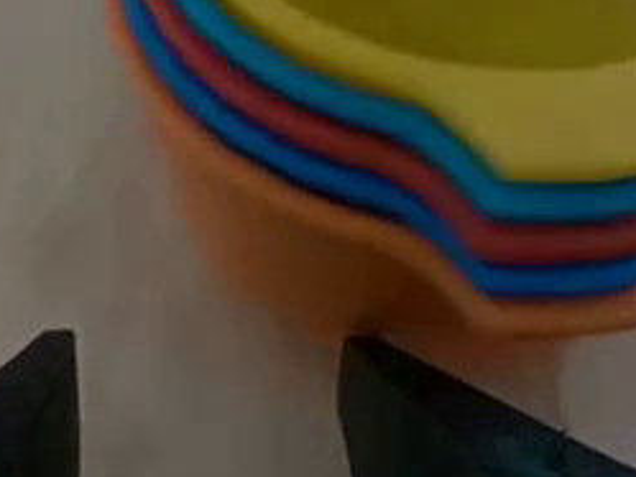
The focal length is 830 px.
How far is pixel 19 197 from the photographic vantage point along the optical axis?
145 mm

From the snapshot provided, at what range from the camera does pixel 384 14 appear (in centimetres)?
13.0

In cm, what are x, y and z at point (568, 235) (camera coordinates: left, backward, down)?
(-2.3, -8.5, 0.0)

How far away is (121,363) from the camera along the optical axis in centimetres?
13.2

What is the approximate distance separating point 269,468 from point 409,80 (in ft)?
0.223

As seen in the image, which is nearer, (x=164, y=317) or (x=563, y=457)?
(x=563, y=457)

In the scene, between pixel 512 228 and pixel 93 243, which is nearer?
pixel 512 228

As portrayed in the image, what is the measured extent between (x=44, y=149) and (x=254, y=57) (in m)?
0.079

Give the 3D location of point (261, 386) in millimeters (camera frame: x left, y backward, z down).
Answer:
(9, -132, 23)

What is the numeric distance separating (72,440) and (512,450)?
47 millimetres

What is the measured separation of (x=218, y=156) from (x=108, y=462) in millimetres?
60

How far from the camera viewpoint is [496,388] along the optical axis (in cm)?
13.3

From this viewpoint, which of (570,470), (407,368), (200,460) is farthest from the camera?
(200,460)

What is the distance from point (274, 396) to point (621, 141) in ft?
0.226

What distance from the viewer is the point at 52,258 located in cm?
14.0

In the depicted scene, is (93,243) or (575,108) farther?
(93,243)

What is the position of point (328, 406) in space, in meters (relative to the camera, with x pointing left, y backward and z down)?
(-0.001, -0.131, 0.026)

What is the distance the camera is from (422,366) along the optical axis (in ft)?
0.329

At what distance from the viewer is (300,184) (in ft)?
0.294

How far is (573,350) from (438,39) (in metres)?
0.052

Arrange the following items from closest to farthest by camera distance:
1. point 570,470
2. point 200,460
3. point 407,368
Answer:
point 570,470 < point 407,368 < point 200,460

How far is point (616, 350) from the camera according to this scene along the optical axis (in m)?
0.138

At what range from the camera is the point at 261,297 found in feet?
0.442
